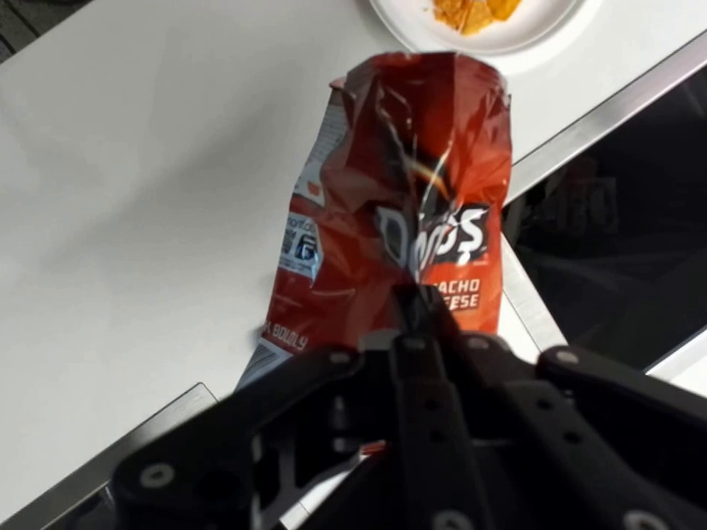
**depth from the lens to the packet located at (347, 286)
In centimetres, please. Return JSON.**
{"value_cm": 17.3}

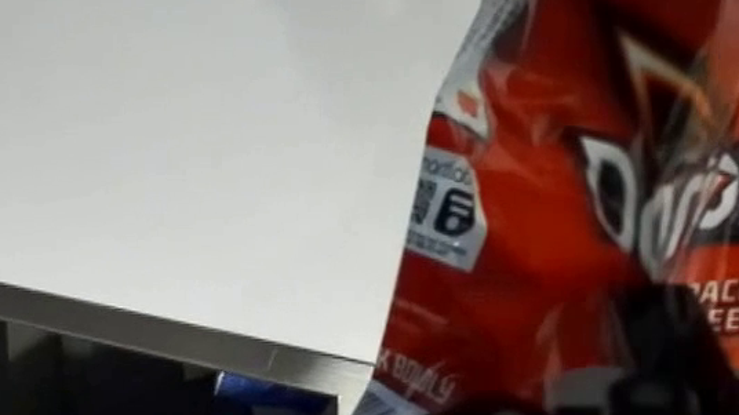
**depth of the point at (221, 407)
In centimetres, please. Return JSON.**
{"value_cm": 46.0}

